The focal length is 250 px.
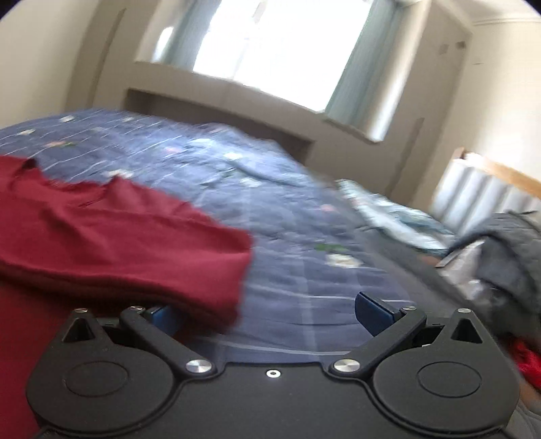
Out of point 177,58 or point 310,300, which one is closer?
point 310,300

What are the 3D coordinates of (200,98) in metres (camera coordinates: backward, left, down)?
(-1.439, 0.486, -0.872)

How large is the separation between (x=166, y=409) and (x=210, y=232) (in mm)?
204

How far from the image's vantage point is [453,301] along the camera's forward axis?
1.448 feet

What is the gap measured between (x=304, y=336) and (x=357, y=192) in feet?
3.088

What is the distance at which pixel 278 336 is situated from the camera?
173mm

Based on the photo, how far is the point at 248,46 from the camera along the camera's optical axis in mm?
1778

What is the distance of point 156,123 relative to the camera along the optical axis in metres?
0.906

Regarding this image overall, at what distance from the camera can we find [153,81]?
132.1cm

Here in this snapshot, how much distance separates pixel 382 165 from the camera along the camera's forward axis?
181.8cm

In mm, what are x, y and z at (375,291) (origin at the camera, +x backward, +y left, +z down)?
(-275, -118, 71)

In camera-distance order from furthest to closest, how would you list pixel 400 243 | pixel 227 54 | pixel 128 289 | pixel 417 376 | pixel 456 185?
pixel 227 54 → pixel 456 185 → pixel 400 243 → pixel 128 289 → pixel 417 376

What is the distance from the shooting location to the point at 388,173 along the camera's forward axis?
184.9cm

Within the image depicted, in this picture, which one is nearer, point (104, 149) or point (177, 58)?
point (104, 149)

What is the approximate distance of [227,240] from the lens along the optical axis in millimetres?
237

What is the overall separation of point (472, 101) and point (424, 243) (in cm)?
163.8

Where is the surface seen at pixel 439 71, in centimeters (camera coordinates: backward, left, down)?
(-145.5, -139.1, -135.2)

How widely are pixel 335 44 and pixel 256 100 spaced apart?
3.677ft

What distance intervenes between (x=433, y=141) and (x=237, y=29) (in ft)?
6.491

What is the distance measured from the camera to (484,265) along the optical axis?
0.440 meters

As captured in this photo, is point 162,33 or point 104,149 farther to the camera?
point 162,33

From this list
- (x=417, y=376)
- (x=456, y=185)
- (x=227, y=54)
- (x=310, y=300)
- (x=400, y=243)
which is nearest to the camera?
(x=417, y=376)

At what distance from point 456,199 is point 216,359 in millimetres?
1621
